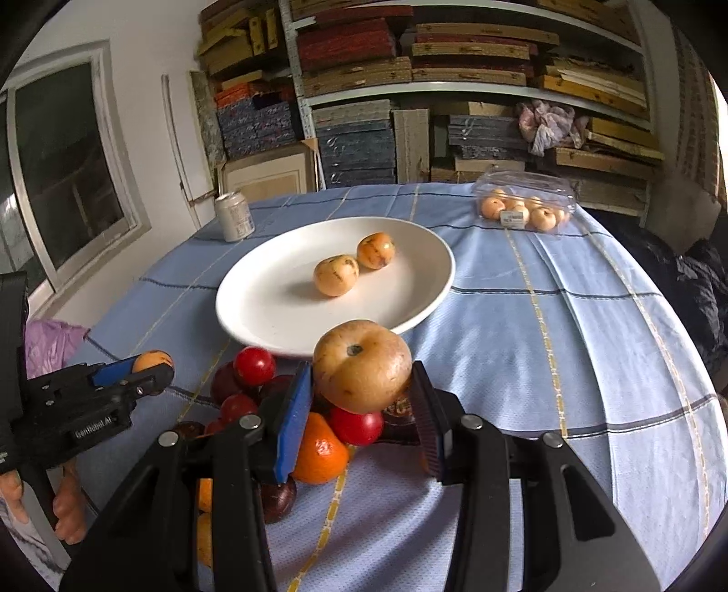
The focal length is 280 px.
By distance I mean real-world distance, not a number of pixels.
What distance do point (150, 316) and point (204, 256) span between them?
0.17 meters

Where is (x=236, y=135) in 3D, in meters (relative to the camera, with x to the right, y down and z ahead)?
(-0.748, -1.000, 1.363)

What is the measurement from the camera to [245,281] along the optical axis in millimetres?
321

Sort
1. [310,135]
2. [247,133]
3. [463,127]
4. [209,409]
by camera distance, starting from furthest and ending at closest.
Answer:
1. [247,133]
2. [310,135]
3. [463,127]
4. [209,409]

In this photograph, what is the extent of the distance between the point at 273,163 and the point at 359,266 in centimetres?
124.4

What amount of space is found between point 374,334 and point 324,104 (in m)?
1.46

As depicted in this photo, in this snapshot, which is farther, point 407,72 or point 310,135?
point 310,135

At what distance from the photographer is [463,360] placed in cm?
21.2

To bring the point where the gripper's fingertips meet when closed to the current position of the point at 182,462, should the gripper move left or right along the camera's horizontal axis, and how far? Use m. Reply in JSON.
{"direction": "left", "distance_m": 0.049}

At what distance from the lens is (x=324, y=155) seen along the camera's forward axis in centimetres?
130.7

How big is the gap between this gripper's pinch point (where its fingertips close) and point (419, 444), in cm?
7.8

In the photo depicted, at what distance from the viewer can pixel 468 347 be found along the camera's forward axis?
223mm

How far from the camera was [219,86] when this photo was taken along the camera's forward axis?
3.911ft

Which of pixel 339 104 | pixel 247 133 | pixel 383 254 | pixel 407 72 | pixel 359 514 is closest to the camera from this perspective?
pixel 359 514

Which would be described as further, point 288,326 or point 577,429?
point 288,326

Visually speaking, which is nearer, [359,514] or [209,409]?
[359,514]

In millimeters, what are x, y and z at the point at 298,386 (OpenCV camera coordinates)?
(-22, 31, 95)

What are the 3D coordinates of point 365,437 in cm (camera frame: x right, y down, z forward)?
(0.3, 7.9, 14.7)

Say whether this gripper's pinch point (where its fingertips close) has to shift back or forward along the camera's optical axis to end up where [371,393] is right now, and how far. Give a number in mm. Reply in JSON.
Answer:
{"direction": "back", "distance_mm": 25}

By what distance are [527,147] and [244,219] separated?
1.24 m

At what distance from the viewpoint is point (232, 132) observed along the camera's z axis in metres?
1.36

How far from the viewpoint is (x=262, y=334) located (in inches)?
10.01

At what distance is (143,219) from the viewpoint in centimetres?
108.6

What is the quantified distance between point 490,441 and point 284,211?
0.61m

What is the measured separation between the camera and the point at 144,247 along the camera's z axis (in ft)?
3.56

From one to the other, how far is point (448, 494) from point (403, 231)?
0.987 feet

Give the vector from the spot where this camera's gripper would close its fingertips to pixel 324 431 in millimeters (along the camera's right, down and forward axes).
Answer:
(-21, 37, 14)
